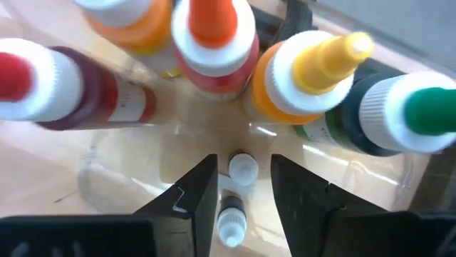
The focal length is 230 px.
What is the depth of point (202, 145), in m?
0.175
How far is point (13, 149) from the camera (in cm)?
17.5
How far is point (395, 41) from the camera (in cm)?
17.3
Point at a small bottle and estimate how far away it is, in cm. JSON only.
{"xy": [301, 83], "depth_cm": 7.1}
